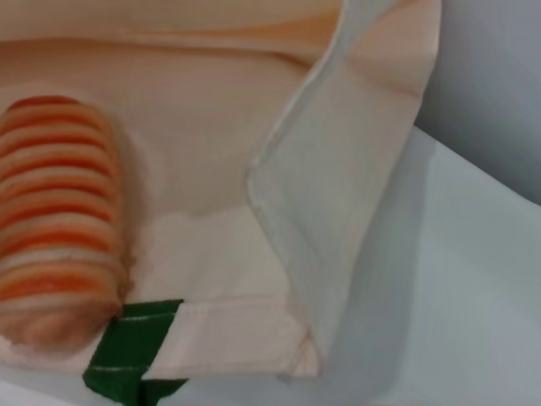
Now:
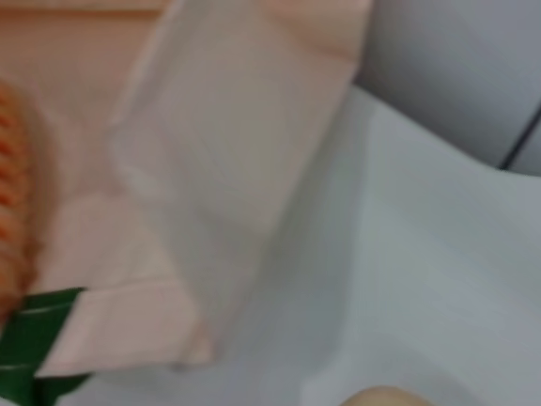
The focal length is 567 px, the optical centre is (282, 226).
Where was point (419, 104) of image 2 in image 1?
[474, 139]
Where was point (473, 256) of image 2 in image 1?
[526, 288]
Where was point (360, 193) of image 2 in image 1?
[418, 222]
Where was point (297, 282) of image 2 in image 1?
[357, 304]
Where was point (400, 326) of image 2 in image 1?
[454, 351]
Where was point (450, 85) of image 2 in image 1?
[506, 123]
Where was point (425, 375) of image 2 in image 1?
[478, 399]
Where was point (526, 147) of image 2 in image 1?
out of view
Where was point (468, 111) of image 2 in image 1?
[522, 148]
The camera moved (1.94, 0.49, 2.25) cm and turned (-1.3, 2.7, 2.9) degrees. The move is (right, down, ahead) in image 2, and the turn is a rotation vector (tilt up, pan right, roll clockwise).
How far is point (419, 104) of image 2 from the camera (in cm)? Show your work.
In image 1: (474, 139)
Lens distortion: small
With the camera's turn undone = (474, 139) rotated by (1.3, -2.7, -2.9) degrees = (440, 118)
Parallax in x = 440 - 419 = 21 px
Pixels from centre = 440 - 282 = 158 px
Depth = (focal length · move right - pixels from centre · move ahead) / parallax = (567 · 1.94 - 158 · 2.25) / 21 = (1099.98 - 355.5) / 21 = 744.48 / 21 = 35.5 cm
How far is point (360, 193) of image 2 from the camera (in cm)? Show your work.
In image 1: (418, 222)
Lens distortion: small
With the camera's turn undone = (418, 222) rotated by (1.3, -2.7, -2.9) degrees = (389, 203)
Parallax in x = 389 - 360 = 29 px
Pixels from centre = 389 - 282 = 107 px
Depth = (focal length · move right - pixels from centre · move ahead) / parallax = (567 · 1.94 - 107 · 2.25) / 29 = (1099.98 - 240.75) / 29 = 859.23 / 29 = 29.6 cm
